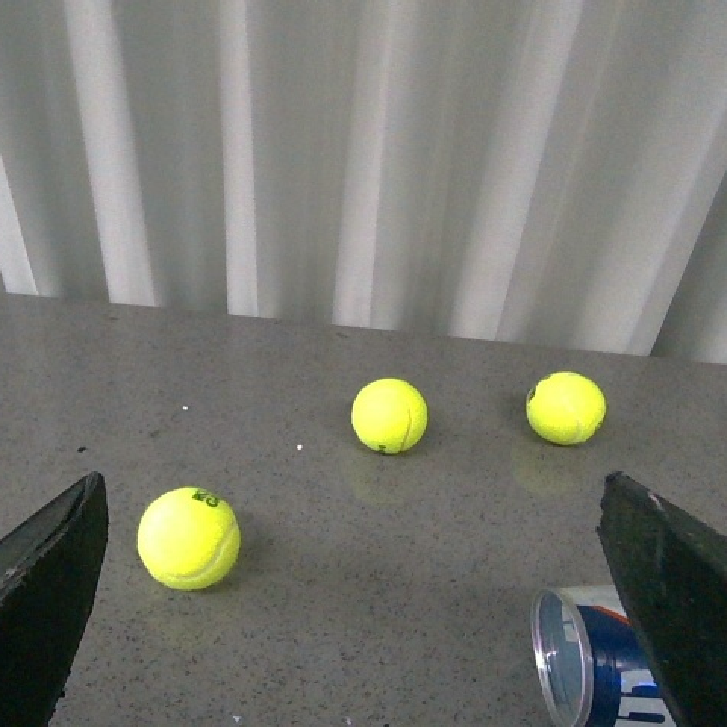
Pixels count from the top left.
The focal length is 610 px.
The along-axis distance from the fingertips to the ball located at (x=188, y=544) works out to 0.196 m.
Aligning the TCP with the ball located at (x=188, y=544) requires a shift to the left.
